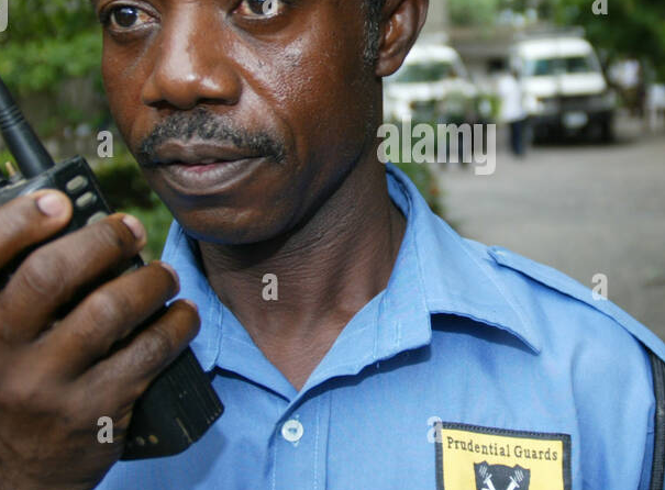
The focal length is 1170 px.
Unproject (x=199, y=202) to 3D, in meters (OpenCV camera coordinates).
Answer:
(-0.18, -0.06, 1.60)

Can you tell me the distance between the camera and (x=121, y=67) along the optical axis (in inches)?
63.6

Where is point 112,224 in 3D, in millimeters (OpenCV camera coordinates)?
(-230, -22, 1264)

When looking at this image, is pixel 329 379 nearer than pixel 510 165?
Yes

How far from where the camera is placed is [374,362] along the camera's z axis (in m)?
1.65

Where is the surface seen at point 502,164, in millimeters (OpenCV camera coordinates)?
(3128, -1483, 21358)

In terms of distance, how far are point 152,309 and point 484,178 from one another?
57.8ft

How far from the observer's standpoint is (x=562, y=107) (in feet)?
78.9

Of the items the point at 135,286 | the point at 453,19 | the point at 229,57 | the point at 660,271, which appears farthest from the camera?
the point at 453,19

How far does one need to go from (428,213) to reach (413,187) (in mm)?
109

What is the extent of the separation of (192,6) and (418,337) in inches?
21.7

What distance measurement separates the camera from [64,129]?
45.3 ft

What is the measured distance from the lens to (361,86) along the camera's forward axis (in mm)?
1677

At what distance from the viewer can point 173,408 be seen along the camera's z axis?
55.2 inches

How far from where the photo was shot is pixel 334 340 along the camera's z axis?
1795mm

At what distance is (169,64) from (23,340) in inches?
17.3

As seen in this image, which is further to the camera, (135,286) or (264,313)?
(264,313)

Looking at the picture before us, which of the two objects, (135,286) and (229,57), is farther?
(229,57)

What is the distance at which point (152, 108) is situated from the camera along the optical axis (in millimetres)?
1567

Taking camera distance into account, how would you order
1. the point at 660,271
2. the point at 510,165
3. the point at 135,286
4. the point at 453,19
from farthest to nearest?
the point at 453,19 → the point at 510,165 → the point at 660,271 → the point at 135,286

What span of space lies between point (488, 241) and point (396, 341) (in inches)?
410

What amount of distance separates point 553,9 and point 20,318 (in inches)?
1321

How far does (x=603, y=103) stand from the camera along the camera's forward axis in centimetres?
2404
